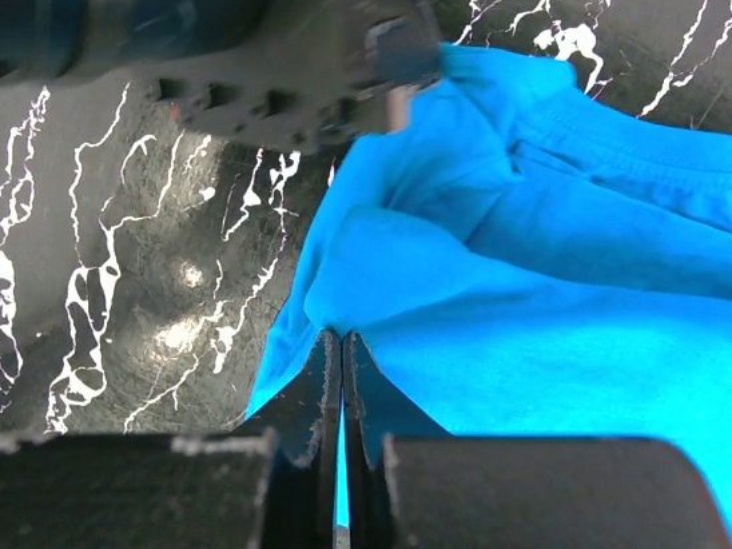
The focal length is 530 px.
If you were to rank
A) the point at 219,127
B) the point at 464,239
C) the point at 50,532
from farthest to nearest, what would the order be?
the point at 464,239, the point at 219,127, the point at 50,532

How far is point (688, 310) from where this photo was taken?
0.214 m

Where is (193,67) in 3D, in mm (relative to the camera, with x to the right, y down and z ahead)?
(-41, -49, 122)

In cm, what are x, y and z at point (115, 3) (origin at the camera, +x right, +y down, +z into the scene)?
(-3.7, -4.0, 7.5)

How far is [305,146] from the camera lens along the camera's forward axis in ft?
0.413

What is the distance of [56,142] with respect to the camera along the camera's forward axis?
0.245 metres

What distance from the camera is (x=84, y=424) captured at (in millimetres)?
279

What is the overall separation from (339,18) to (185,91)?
5.4cm

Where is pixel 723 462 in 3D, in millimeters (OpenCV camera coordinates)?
(154, 81, 228)

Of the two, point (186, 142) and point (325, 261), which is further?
point (186, 142)

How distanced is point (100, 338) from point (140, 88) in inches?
5.02

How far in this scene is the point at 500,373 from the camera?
8.49 inches

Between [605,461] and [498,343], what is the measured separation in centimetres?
18.5

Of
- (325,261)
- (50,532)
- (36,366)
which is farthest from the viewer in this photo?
(36,366)

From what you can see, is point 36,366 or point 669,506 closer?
point 669,506

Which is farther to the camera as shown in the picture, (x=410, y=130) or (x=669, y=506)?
(x=410, y=130)

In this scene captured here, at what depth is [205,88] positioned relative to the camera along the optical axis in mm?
127

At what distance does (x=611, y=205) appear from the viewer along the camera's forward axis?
0.228 m

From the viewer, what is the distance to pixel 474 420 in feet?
0.720

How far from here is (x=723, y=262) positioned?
228mm

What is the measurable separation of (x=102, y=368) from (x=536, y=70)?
0.832 ft

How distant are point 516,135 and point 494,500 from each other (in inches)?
8.48

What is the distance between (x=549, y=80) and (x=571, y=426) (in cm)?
14.4
